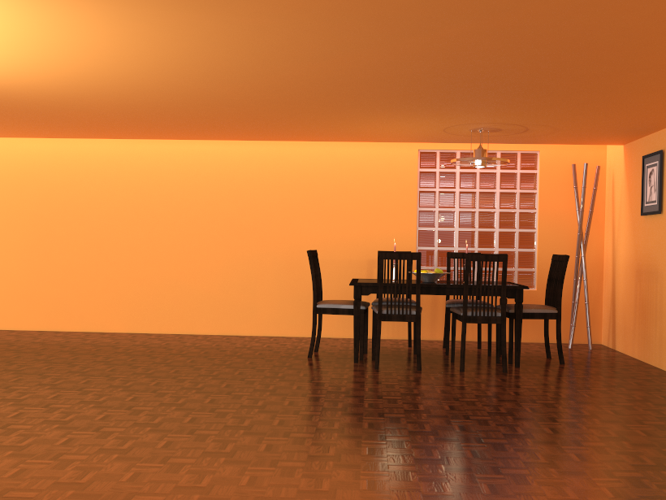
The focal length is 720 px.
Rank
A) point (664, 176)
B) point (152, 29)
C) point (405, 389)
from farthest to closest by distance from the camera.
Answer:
1. point (664, 176)
2. point (405, 389)
3. point (152, 29)

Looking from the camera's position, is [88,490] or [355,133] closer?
[88,490]

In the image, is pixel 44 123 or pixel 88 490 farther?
pixel 44 123

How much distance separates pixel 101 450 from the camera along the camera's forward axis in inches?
112

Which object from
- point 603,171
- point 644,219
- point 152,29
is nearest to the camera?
point 152,29

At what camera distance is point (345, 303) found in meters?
5.30

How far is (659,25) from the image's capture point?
9.26ft

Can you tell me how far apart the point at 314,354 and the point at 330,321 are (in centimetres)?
106

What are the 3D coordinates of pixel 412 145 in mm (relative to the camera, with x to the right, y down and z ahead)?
(713, -935, 6492)

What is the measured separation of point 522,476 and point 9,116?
4.34m

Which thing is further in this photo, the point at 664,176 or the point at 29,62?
the point at 664,176

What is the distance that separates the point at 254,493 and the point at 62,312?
483cm

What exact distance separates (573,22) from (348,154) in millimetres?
3802

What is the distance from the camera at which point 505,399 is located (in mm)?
3964

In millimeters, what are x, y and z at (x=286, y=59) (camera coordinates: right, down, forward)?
(-223, -907, 3456)

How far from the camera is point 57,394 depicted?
3.89 m

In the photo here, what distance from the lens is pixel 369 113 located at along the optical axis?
479 cm

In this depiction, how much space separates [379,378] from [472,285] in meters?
0.92

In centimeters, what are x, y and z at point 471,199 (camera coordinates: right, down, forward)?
(125, -45, 649)

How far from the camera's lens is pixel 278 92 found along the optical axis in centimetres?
419

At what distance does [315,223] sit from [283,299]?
745 mm

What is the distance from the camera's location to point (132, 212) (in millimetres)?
6625

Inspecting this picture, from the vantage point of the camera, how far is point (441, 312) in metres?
6.48
